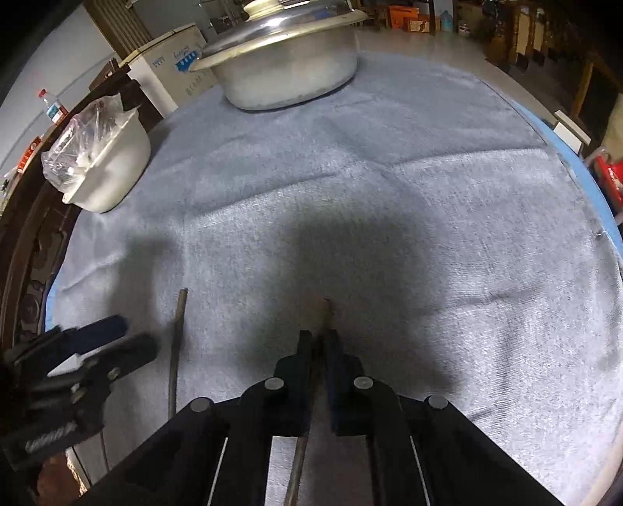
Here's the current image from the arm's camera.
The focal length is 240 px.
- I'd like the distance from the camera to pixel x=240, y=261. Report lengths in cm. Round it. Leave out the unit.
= 16
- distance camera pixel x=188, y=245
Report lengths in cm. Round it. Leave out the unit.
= 18
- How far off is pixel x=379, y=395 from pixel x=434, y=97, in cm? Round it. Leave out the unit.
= 28
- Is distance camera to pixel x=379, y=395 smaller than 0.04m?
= no
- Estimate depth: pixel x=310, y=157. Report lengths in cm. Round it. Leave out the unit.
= 18
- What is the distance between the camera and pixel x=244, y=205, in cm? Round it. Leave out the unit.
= 17
